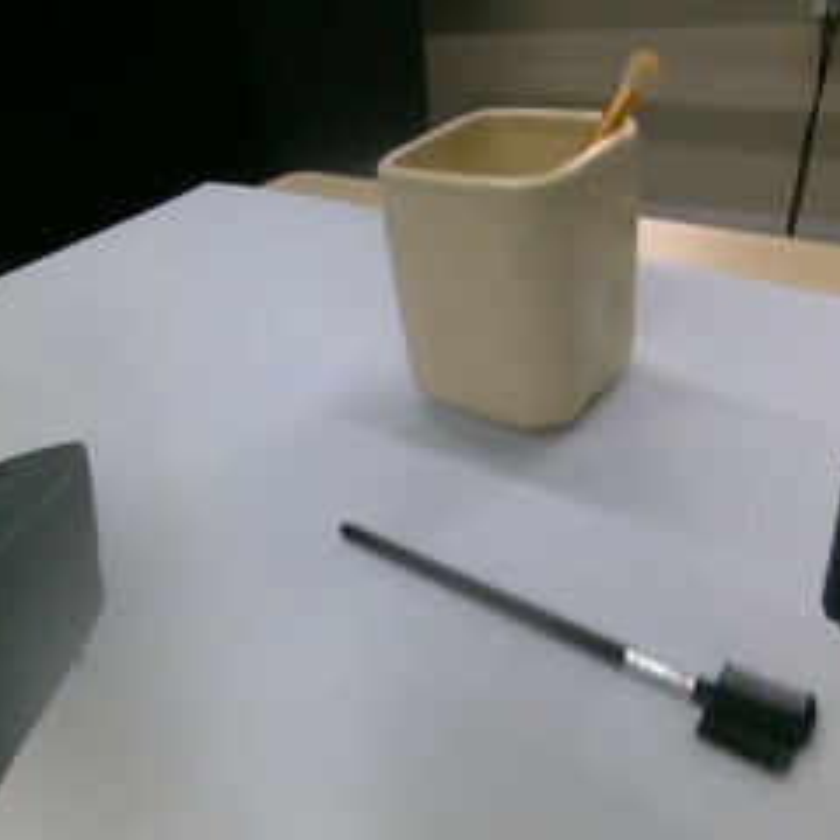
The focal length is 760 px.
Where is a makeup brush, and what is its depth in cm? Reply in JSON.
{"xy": [642, 71], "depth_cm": 27.9}
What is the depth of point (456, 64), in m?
1.663
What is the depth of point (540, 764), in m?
0.204
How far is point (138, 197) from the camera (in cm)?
108.3
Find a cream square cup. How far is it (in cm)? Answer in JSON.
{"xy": [509, 201], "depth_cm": 25.6}
